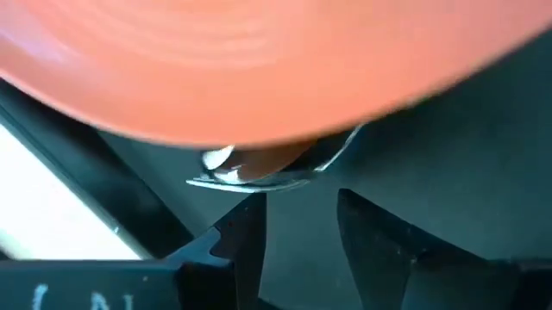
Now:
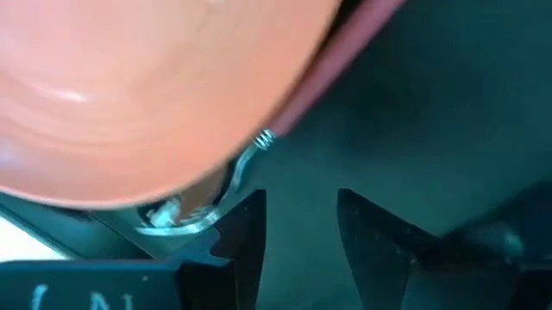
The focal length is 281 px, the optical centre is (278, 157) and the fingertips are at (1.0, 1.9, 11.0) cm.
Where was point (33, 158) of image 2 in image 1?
[90, 61]
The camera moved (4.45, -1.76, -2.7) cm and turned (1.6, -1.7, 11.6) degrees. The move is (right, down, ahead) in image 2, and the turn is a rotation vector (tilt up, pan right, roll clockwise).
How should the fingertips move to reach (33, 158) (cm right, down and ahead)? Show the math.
Match in image 1: (90, 61)
Lens distortion: small
With the camera's turn undone = (90, 61) rotated by (-1.6, 1.7, -11.6) degrees = (89, 109)
Disparity in x = 89 - 33 = 56 px
Pixels from centre = 89 - 278 = -189 px
Depth = (focal length * move right - pixels from centre * move ahead) / disparity = (281 * 4.45 - (-189) * (-2.7)) / 56 = (1250.45 - 510.3) / 56 = 740.15 / 56 = 13.2 cm
Right of the camera: about -11.7 cm
Down from the camera: about 0.0 cm
Offset = (right, down, depth) - fingertips = (-11.7, 0.0, 13.2) - (1.0, 1.9, 11.0) = (-12.7, -1.9, 2.2) cm
Between the fingers? no
